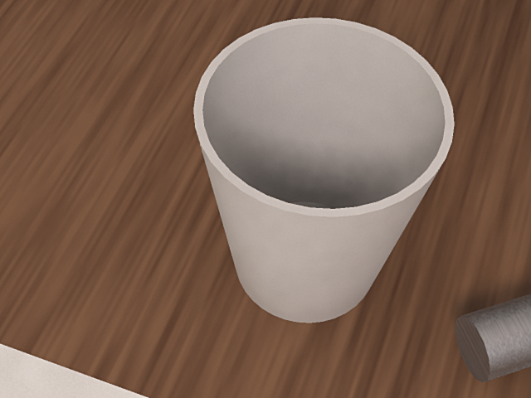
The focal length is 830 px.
Q: the camera and the cup at 319,150 more than 25cm apart?
A: yes
Q: distance from camera to the surface at 56,230? (in centimeters) Tell me briefly.
A: The camera is 36.6cm from the surface at 56,230.
Q: the camera and the surface at 84,164 more than 21cm apart?
A: yes
Q: does the surface at 272,230 exceed 40cm in distance from the camera
A: no
Q: Which has the larger depth value, the surface at 257,276 or the surface at 327,235? Tell me briefly.
A: My answer is the surface at 257,276.
Q: What distance is the surface at 381,324 from the camera at? (in centimeters) Tell me briefly.
A: It's roughly 34.3cm from the lens.
Q: Give the depth of the surface at 331,9 relative to the camera. (in centimeters) Tell me briefly.
A: Roughly 45.0cm from the viewpoint.
Q: Estimate how far the cup at 319,150 lies from the surface at 257,276 in the physical scene. (in centimeters) Tell me briefly.
A: I get 6.5cm.
